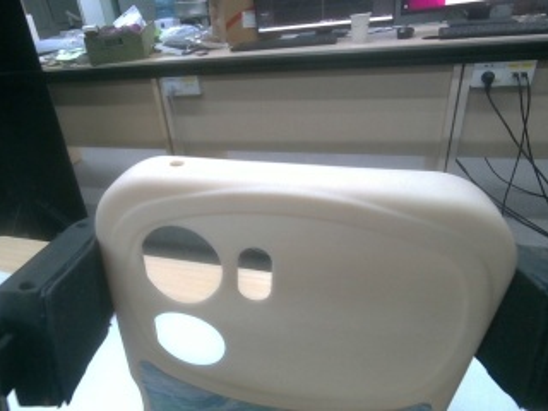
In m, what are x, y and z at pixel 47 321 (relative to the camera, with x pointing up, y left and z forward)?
(-0.020, 0.040, 0.062)

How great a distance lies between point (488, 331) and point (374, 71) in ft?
4.799

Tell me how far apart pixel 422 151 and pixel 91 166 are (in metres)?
2.117

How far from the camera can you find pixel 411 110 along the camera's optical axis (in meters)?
1.451

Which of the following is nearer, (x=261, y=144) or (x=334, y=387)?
(x=334, y=387)

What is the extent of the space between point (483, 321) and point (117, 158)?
2.829 meters

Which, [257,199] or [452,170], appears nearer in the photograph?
[257,199]

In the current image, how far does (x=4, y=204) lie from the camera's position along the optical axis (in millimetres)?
1388

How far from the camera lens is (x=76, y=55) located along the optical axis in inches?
67.53

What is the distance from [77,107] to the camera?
177.7 centimetres

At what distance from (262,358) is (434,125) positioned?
1541 mm

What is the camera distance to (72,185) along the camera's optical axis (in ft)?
4.545

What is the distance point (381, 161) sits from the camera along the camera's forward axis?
162.2cm

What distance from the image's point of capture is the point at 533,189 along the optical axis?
1561 millimetres

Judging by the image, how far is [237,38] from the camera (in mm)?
1754

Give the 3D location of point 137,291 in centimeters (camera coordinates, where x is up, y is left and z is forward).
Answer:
(-2.0, 3.1, 8.2)

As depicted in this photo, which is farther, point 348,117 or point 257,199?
point 348,117

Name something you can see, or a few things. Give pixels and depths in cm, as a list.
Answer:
- cream plastic phone case (305, 283): 7.5 cm
